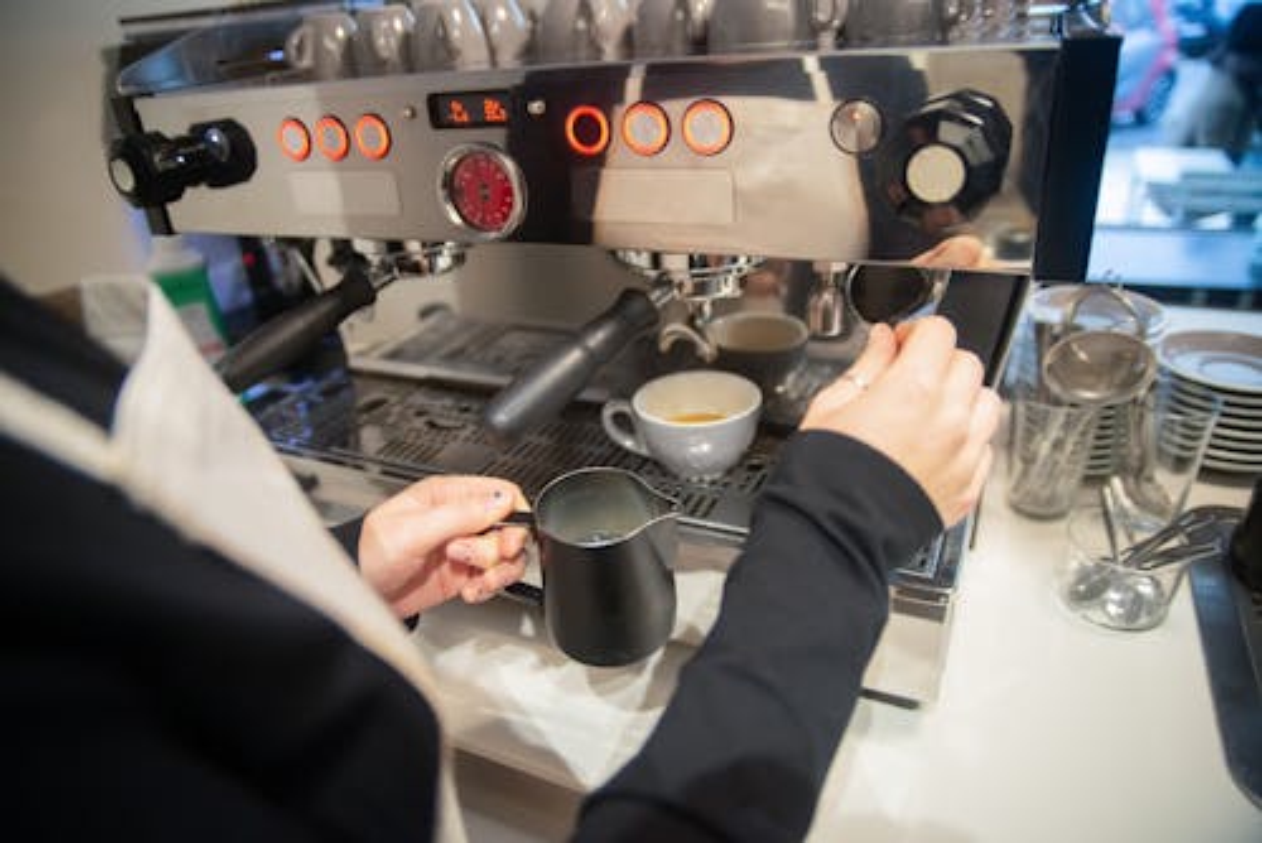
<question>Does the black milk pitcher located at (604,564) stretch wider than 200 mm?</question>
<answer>no</answer>
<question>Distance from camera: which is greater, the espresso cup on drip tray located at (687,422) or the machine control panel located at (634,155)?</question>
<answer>the espresso cup on drip tray</answer>
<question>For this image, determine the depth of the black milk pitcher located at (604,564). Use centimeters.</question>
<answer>62.2 cm</answer>
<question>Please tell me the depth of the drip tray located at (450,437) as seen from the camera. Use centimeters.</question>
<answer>89.9 cm</answer>
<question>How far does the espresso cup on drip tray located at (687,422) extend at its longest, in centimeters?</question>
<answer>11.8 cm</answer>
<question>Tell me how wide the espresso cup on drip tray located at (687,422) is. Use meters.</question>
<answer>0.081 m</answer>
